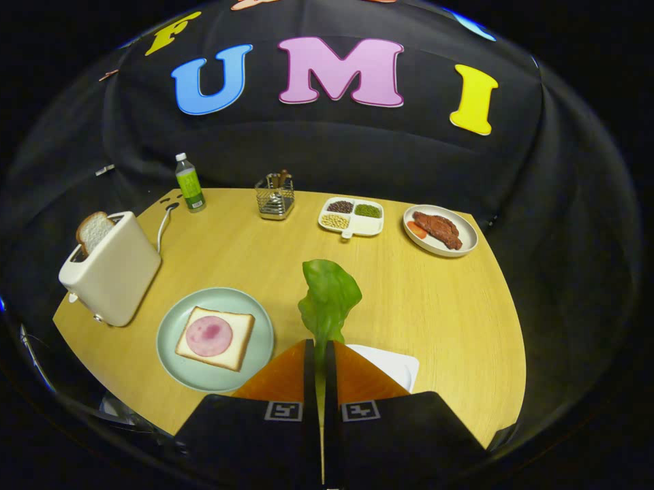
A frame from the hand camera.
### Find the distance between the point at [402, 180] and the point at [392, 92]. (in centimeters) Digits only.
33.8

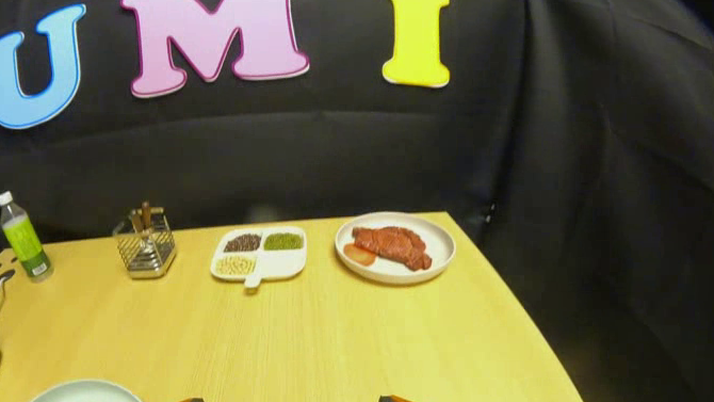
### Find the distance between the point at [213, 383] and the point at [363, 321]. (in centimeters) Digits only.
21.2

